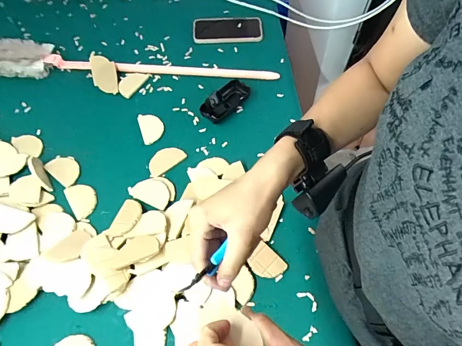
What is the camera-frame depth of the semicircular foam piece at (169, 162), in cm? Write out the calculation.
Edge pixels: (150, 176), (184, 152)
True size across the view ≈ 7.9 cm
Size in pixels = √((184 − 150)² + (176 − 152)²) = 42 px
Focal length ≈ 310 px
Distance from the camera = focal length × true size / size in pixels = 310 × 7.9 / 42 = 58.3 cm
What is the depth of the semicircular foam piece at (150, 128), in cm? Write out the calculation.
Edge pixels: (149, 114), (149, 145)
True size across the view ≈ 6.1 cm
Size in pixels = 145 − 114 = 31 px
Distance from the camera = focal length × true size / size in pixels = 310 × 6.1 / 31 = 61.0 cm
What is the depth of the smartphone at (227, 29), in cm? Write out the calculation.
Edge pixels: (192, 31), (262, 29)
True size across the view ≈ 16.9 cm
Size in pixels = √((262 − 192)² + (31 − 29)²) = 70 px
Distance from the camera = focal length × true size / size in pixels = 310 × 16.9 / 70 = 74.8 cm
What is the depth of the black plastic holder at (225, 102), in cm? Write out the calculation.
Edge pixels: (205, 117), (246, 85)
True size across the view ≈ 10.7 cm
Size in pixels = √((246 − 205)² + (117 − 85)²) = 52 px
Distance from the camera = focal length × true size / size in pixels = 310 × 10.7 / 52 = 63.8 cm
